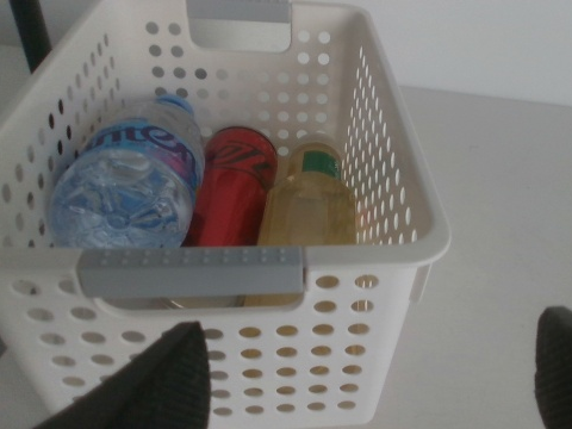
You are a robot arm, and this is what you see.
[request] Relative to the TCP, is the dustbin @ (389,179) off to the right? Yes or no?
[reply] yes
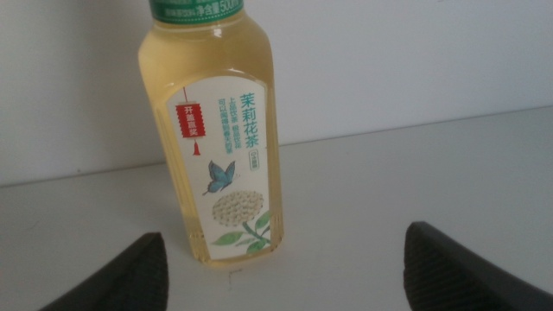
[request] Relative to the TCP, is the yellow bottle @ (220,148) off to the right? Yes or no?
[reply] no
